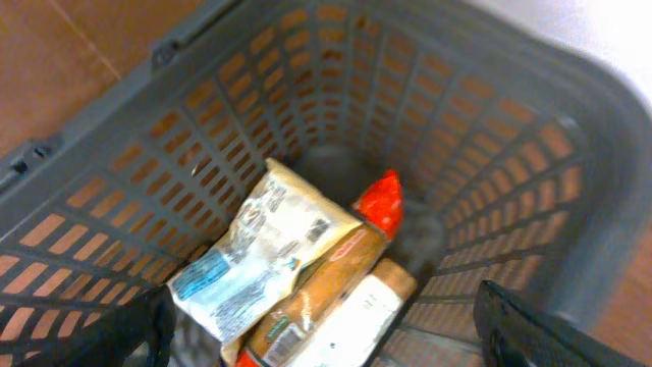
Fingertips: closer than 36 cm to the printed barcode at 320,225? -> Yes
Operator check: the basket at 405,82 left or right of TCP? -> For the basket at 405,82, it's right.
Forward distance along the approach axis, fingertips to the basket at 405,82? Measure in centimeters. -> Roughly 23.7 cm ahead of the tips.
In the wrist image, what vertical offset does the basket at 405,82 have from the end effector's pointing axis? Measure in centimeters. -> A correction of 2.4 cm up.
